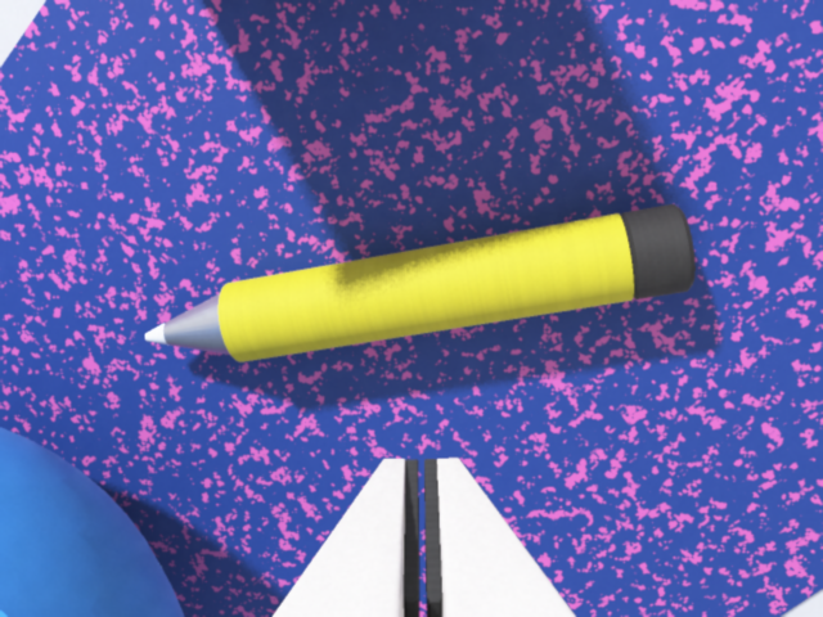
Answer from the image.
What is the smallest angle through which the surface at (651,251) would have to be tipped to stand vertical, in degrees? 74
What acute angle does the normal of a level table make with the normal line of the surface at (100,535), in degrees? 70
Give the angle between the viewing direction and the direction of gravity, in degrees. 18
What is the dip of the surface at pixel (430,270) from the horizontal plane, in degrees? 40
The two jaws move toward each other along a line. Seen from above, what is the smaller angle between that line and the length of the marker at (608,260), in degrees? 11
